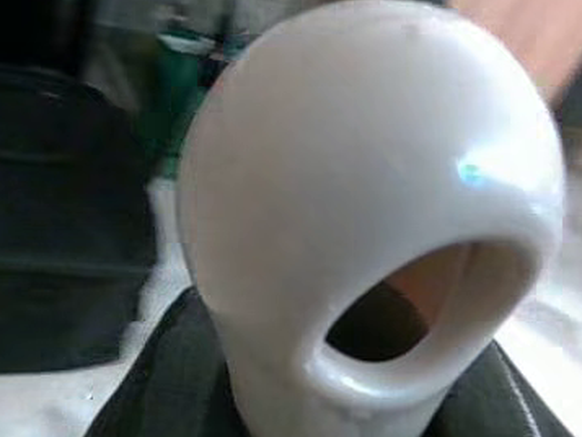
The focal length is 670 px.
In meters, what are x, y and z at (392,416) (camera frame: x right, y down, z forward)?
(0.009, 0.018, 0.060)

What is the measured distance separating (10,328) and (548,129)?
914 millimetres

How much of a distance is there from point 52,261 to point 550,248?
83.0cm

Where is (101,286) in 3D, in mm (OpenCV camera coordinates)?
(-253, 90, 874)

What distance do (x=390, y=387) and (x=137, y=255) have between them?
2.810 ft

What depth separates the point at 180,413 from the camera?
2.45 inches

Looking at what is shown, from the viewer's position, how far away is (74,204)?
918 millimetres

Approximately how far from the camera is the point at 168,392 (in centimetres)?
6.5

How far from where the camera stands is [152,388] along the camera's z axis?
2.57 inches

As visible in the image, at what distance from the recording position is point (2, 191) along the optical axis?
0.88 metres

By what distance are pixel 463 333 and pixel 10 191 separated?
0.92m

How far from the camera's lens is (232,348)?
2.21 inches

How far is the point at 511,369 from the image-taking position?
7.3 centimetres

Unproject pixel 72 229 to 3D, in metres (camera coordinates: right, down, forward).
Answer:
(-0.293, 0.014, 0.880)

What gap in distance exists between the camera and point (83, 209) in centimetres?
92.0

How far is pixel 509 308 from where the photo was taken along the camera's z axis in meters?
0.06
